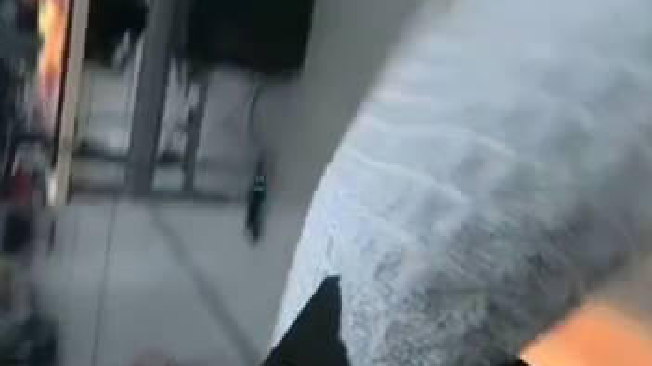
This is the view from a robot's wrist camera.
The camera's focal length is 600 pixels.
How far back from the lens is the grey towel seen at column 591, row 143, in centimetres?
Looks like 8.1 centimetres.
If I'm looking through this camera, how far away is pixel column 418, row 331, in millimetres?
Roughly 73 millimetres from the viewpoint.
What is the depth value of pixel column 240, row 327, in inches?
Around 106.8 inches.
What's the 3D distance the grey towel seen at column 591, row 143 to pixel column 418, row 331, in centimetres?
About 3.4 centimetres.
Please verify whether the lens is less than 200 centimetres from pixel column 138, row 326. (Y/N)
N
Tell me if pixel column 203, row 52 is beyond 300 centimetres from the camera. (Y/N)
N
